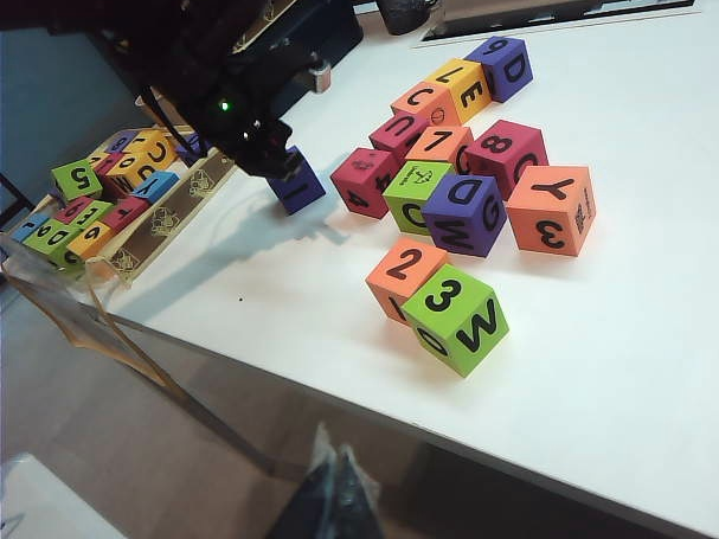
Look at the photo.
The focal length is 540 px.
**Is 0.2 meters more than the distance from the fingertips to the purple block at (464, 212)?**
No

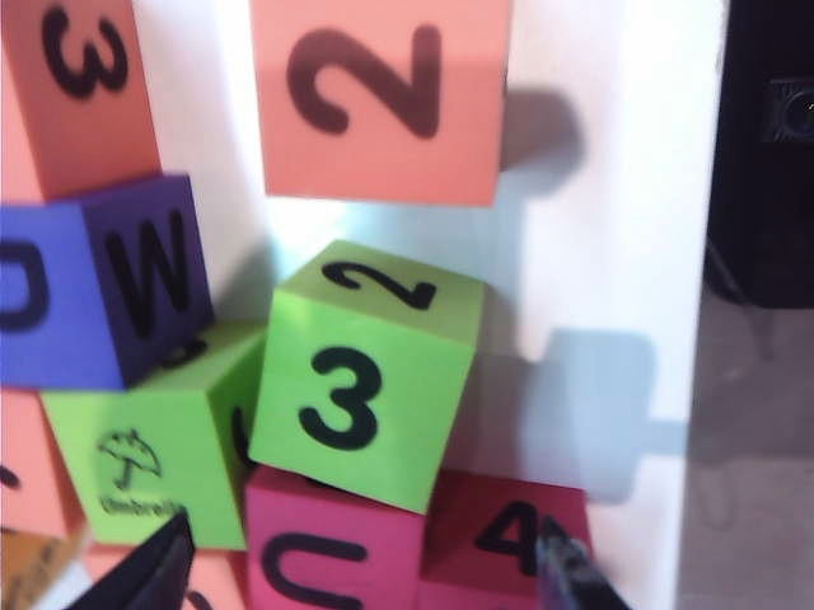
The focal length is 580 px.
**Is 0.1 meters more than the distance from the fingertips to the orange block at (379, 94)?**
Yes

